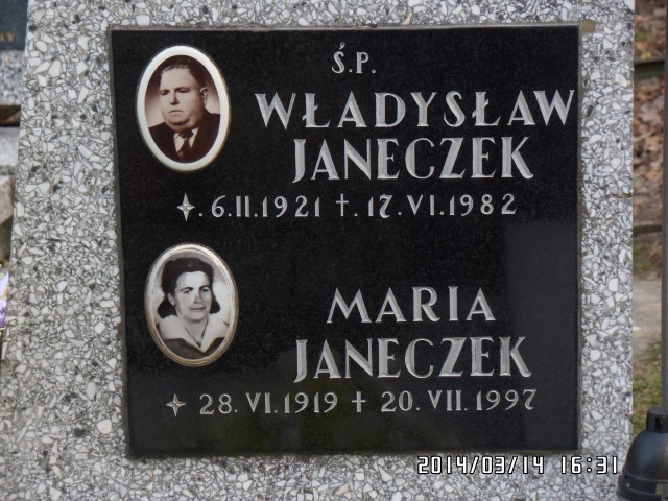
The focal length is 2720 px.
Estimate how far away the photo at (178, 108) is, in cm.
260.7
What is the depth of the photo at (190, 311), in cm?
265.9
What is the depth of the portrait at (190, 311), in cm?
265.9
